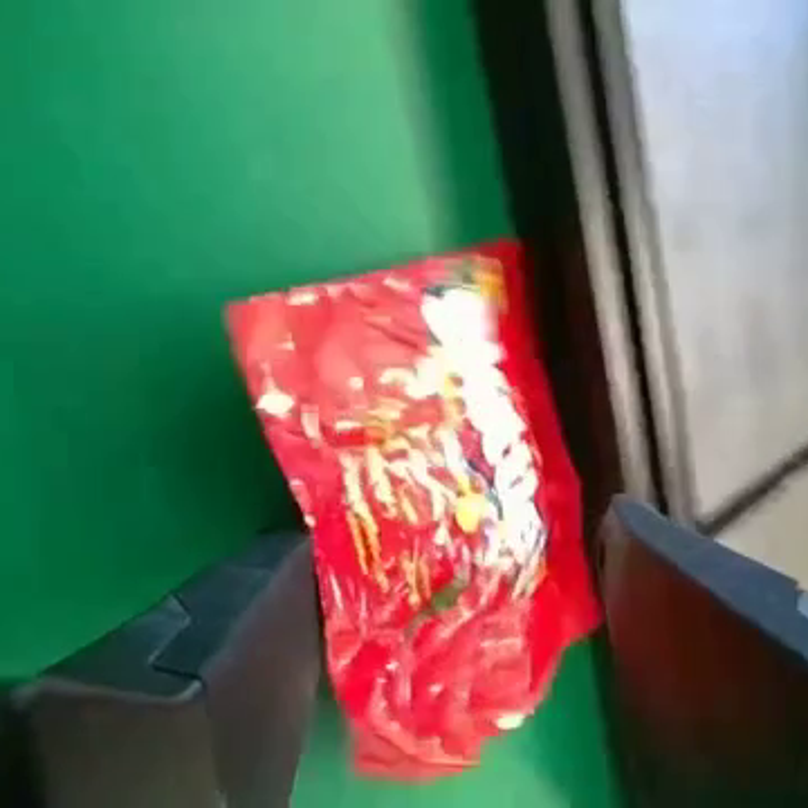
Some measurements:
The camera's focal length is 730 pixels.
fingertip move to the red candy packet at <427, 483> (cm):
left 0.7, then up 1.1, then back 0.5
